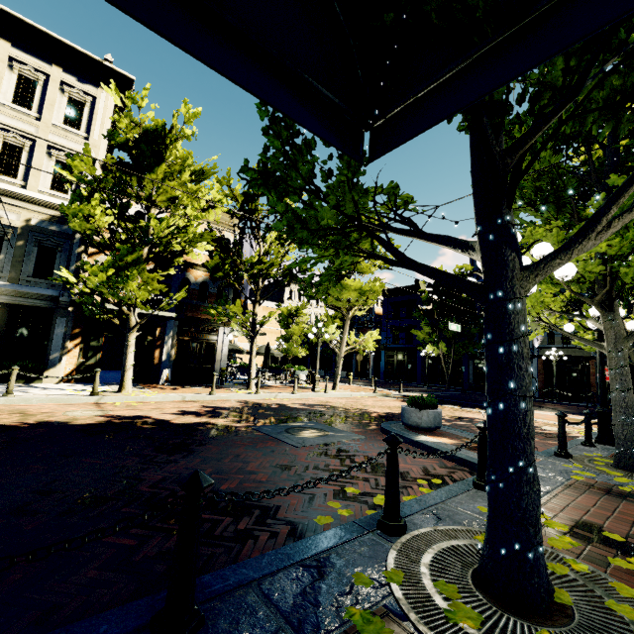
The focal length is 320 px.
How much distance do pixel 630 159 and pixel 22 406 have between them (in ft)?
41.3

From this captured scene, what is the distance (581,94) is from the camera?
2.26m

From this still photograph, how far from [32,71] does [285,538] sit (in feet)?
63.6

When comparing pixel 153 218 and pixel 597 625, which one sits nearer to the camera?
pixel 597 625

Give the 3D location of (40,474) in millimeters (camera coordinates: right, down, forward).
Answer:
(-3644, 2066, 4172)

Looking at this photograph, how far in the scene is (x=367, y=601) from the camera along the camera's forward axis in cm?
210

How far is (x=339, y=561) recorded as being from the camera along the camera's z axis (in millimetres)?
2518

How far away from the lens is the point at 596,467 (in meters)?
5.73

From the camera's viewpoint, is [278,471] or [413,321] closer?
[278,471]

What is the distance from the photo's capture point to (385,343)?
126 feet

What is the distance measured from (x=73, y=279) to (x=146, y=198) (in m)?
3.72

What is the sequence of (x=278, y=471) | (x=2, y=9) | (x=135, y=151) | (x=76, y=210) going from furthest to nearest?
(x=2, y=9), (x=135, y=151), (x=76, y=210), (x=278, y=471)

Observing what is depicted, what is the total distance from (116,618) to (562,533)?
401cm

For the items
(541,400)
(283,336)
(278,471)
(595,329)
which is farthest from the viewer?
(283,336)

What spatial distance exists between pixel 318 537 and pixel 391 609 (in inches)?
35.6

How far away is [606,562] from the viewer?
2.82 meters

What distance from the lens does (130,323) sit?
11453 mm

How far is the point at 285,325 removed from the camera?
34.7 meters

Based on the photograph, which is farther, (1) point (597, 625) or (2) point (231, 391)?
(2) point (231, 391)

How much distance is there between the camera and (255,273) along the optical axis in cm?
1294

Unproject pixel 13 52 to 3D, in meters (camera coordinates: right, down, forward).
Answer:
(-12.06, -10.49, 12.59)

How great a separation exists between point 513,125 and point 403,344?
96.3 ft

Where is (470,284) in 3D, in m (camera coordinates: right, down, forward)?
(1.26, -0.26, 2.61)
